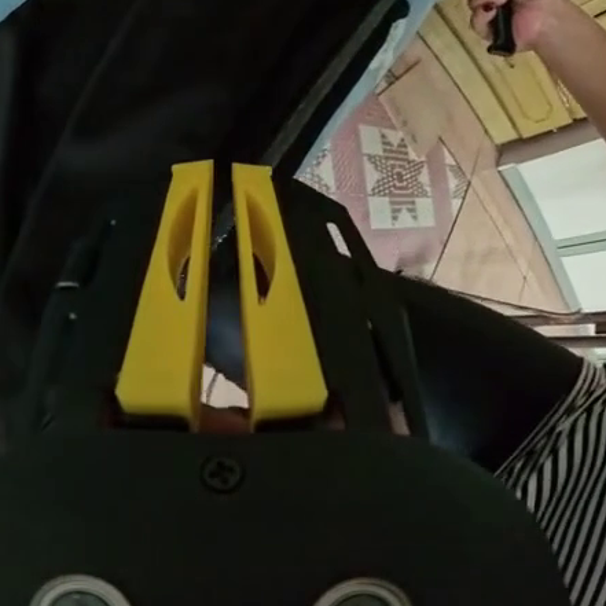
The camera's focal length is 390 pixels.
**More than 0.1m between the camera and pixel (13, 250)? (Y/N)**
Y.

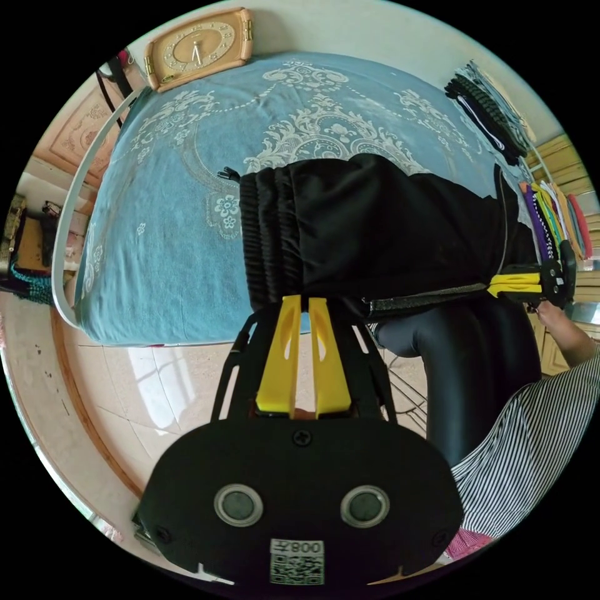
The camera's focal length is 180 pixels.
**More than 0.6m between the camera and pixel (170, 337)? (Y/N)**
N.

